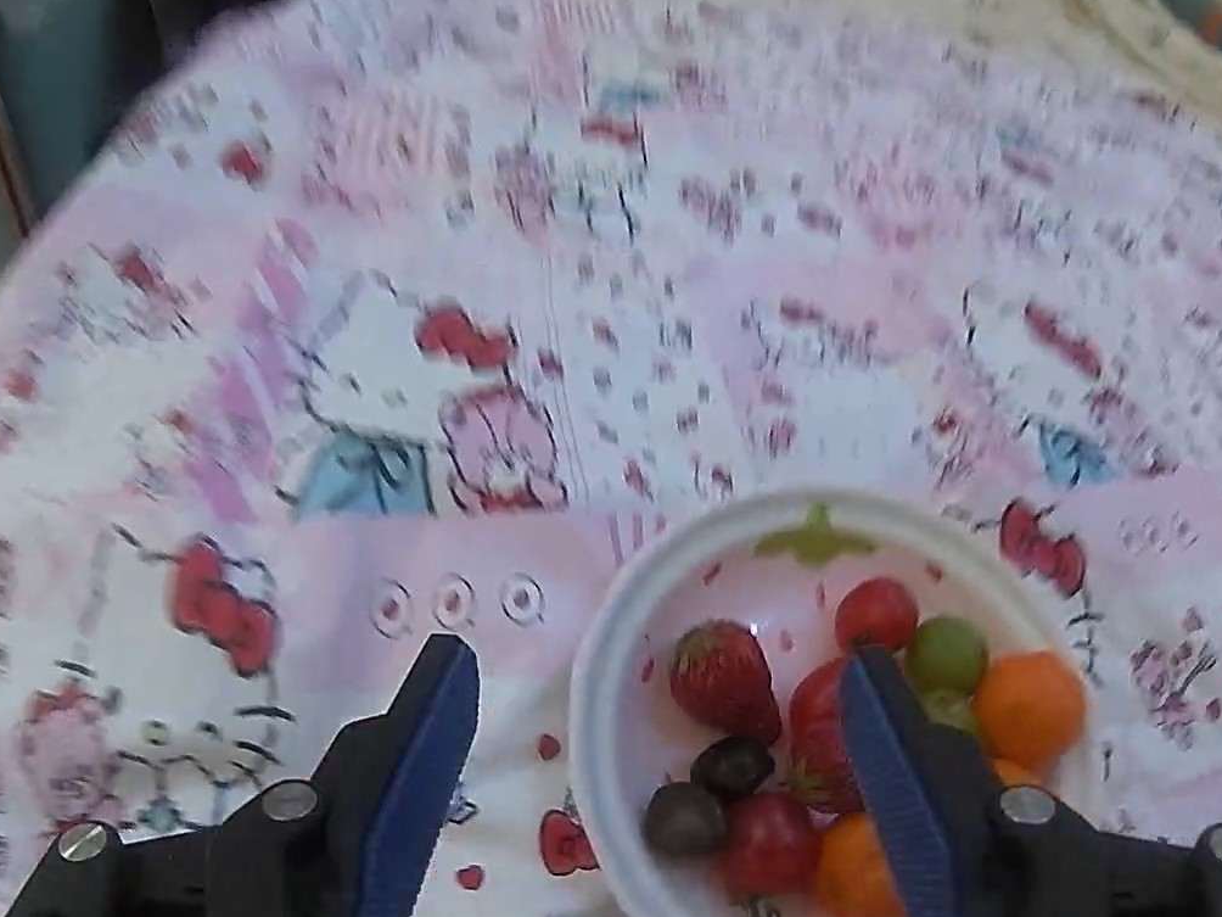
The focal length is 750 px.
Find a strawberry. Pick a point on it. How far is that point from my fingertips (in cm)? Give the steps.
Where the fingertips would meet: pixel (654, 660), depth ≈ 13.1 cm
Strawberry: pixel (722, 681), depth ≈ 22.9 cm
Forward = object depth - fingertip depth = 22.9 - 13.1 = 9.8 cm
Right of the fingertips ≈ 2.1 cm
Down from the fingertips ≈ 3.3 cm
Straight-line distance = √(forward² + right² + down²) = √(9.8² + 2.1² + 3.3²) = 10.6 cm
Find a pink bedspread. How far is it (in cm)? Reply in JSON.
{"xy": [452, 279], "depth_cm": 33.4}
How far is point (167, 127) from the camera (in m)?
0.29
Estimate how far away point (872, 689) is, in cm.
10.2
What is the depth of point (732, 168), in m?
0.44
